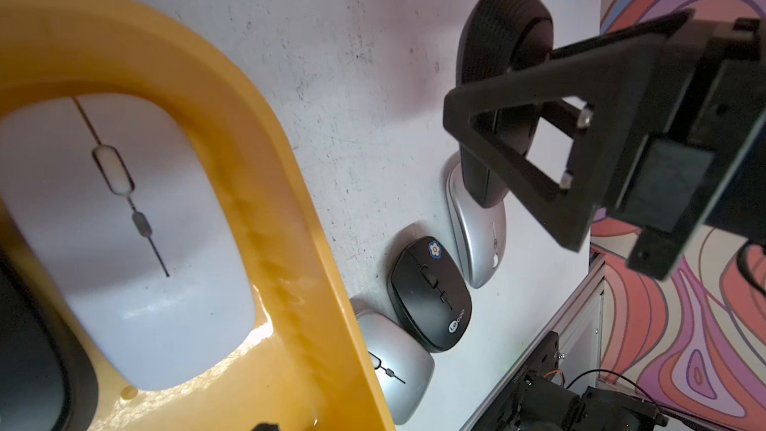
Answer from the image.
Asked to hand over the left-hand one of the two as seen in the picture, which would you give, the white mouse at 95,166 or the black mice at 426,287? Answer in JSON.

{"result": "the white mouse"}

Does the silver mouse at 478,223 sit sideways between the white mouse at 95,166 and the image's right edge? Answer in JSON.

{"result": "yes"}

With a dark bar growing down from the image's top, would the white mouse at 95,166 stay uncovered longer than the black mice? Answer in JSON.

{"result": "no"}

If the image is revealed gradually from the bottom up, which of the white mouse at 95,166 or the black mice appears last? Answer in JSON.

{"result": "the white mouse"}

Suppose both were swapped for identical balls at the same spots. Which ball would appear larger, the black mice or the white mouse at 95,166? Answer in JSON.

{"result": "the white mouse"}

